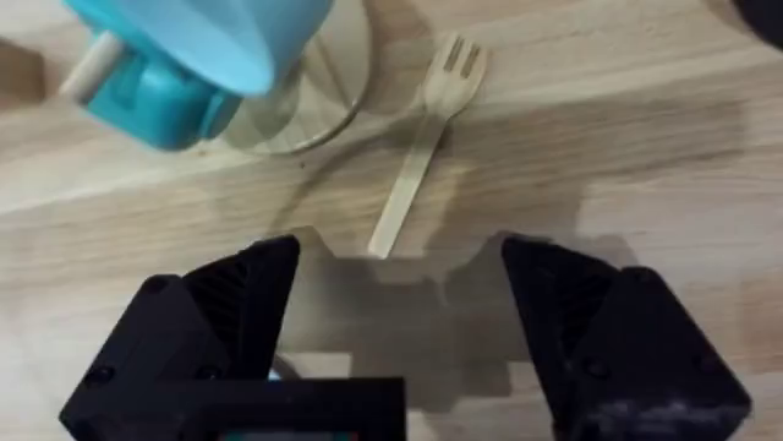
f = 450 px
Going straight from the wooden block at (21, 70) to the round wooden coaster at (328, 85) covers 6.5 in.
